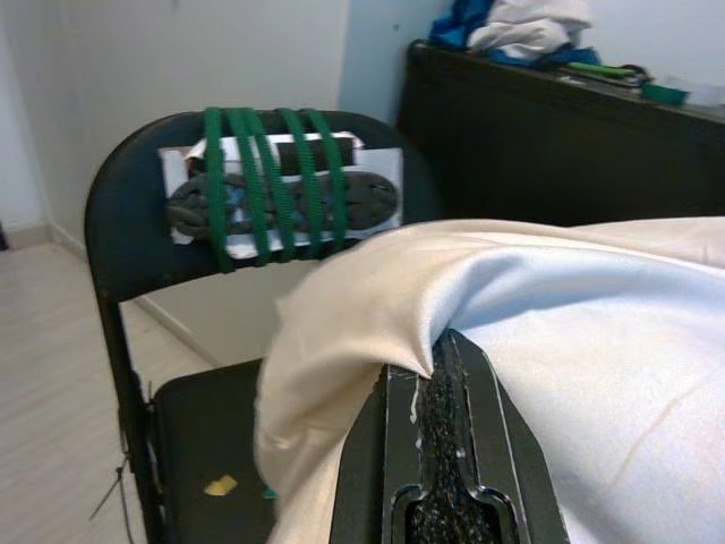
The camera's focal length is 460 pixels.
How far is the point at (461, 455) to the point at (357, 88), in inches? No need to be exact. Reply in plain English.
The straight-line distance between the point at (461, 455) and the point at (357, 88) is 25in.
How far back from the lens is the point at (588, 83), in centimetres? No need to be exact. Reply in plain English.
The estimated depth of the point at (588, 83) from the camera is 59cm.
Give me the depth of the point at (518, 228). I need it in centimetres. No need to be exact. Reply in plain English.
In camera coordinates, the point at (518, 228) has a depth of 14cm.
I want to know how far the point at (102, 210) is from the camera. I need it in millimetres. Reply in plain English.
In this image, the depth of the point at (102, 210) is roughly 448mm.
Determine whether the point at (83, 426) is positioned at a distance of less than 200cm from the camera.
yes
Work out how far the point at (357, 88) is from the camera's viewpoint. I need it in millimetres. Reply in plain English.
Looking through the camera, the point at (357, 88) is about 631mm away.
